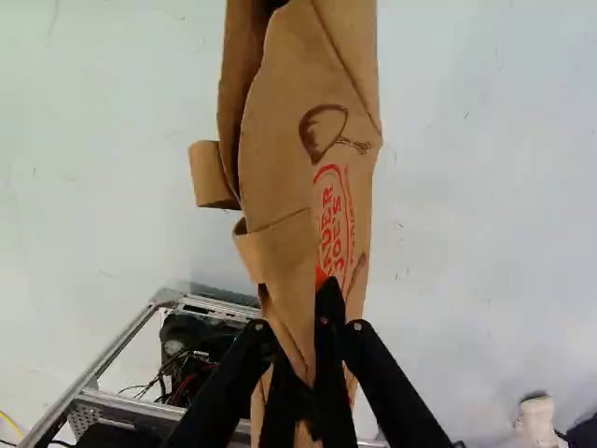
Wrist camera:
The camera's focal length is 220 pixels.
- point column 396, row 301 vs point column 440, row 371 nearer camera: point column 396, row 301
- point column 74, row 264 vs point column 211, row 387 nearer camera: point column 211, row 387
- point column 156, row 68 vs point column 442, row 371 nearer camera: point column 156, row 68
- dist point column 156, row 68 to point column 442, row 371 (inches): 44.7
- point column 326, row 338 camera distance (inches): 4.7
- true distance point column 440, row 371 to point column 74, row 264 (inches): 45.9
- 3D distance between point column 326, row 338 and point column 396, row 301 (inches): 23.1
